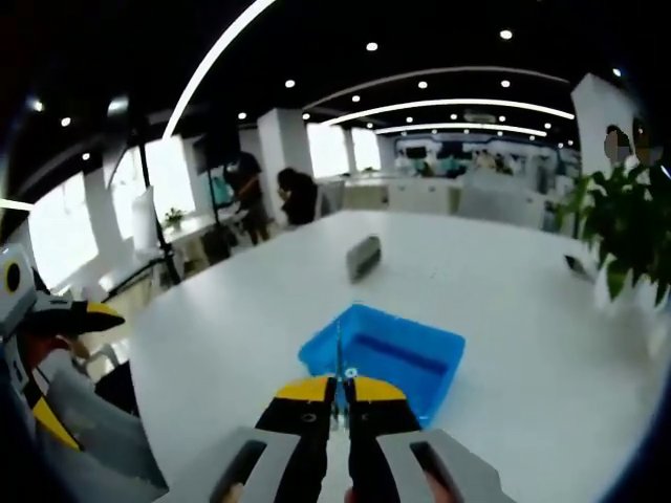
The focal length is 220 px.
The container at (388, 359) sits 28.3 centimetres from the camera.
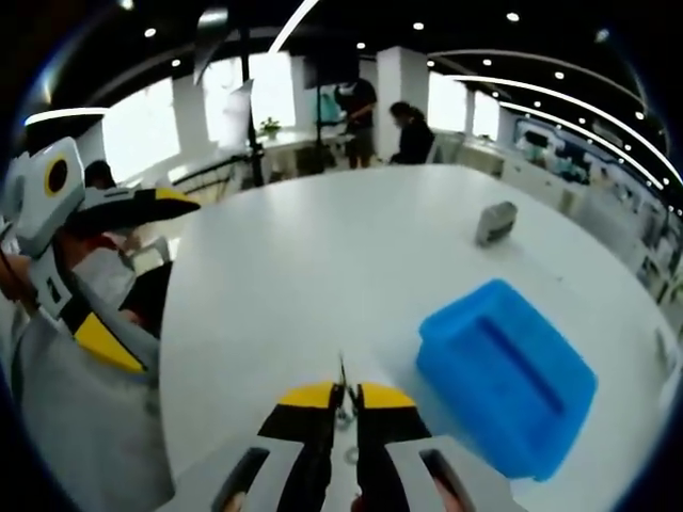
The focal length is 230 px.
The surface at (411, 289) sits 26.8 centimetres from the camera.
